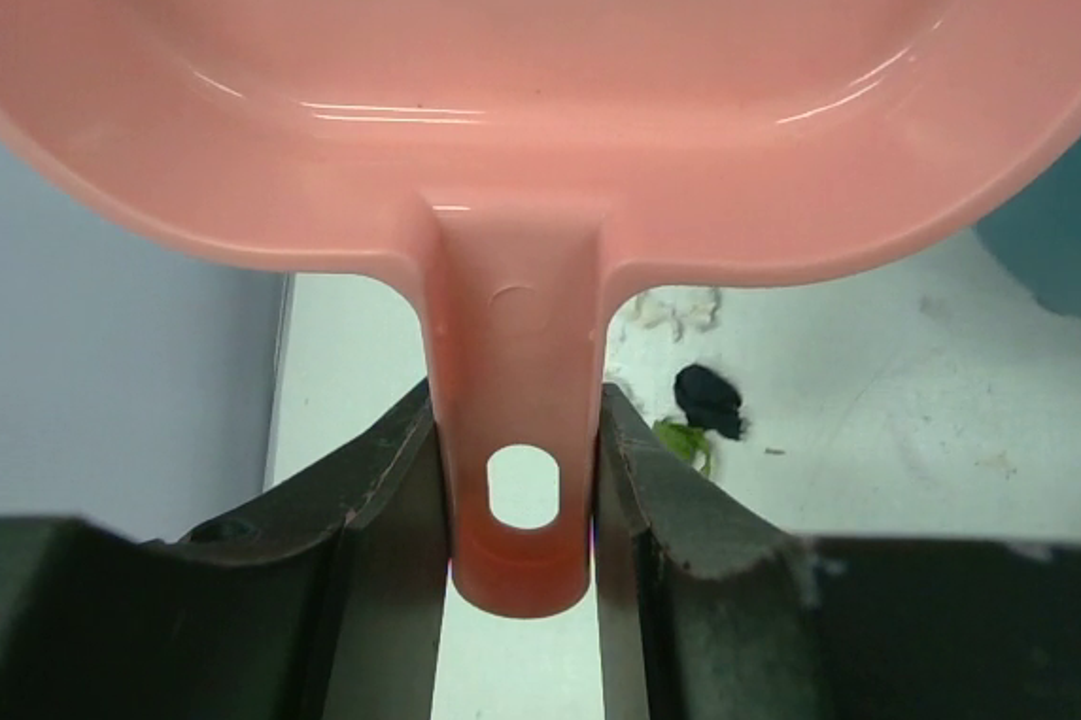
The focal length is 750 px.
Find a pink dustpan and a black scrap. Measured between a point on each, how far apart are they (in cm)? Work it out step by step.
Pink dustpan: pixel (526, 87), depth: about 11.6 cm
Black scrap: pixel (711, 403), depth: about 47.0 cm
Difference across the image: about 14.1 cm
Depth difference = 47.0 - 11.6 = 35.4 cm
Straight-line distance = sqrt(difference across the image^2 + depth difference^2) = sqrt(14.1^2 + 35.4^2) = 38.1 cm
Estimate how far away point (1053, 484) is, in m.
0.411
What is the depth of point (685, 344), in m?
0.499
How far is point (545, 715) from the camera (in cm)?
49.6
